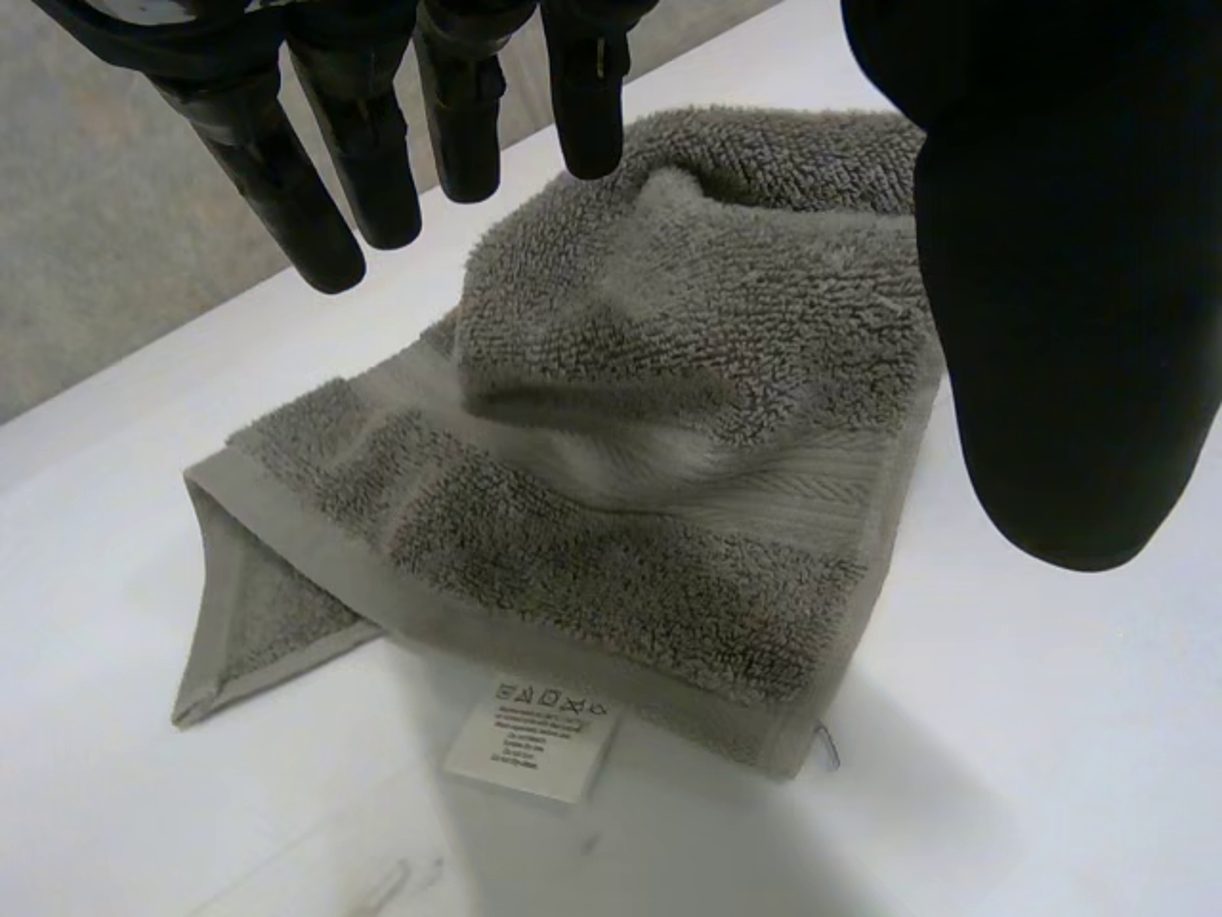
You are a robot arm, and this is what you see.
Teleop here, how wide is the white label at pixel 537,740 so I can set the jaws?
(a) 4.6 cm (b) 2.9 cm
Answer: (b) 2.9 cm
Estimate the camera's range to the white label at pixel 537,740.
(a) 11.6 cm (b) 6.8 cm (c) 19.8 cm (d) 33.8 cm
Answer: (c) 19.8 cm
